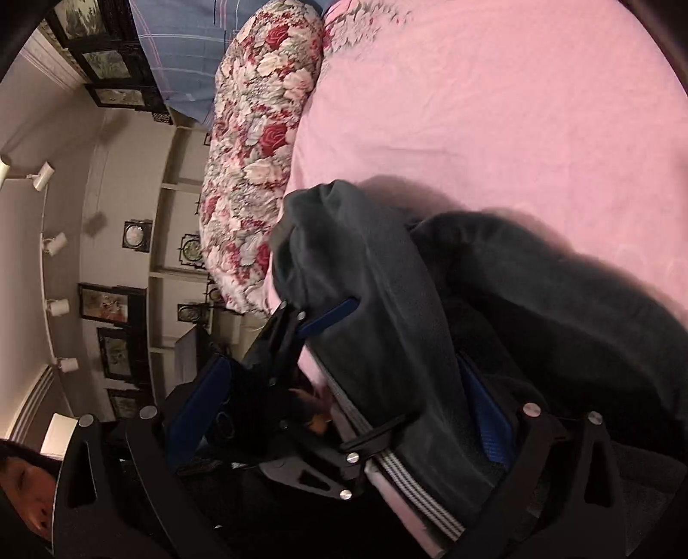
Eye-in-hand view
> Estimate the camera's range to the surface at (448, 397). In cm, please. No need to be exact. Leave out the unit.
10
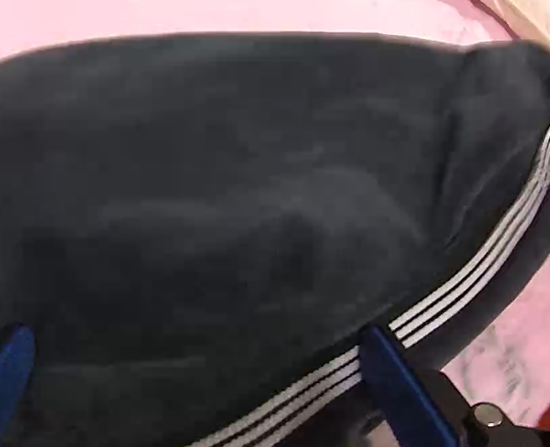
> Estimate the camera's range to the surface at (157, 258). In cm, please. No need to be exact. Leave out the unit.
12
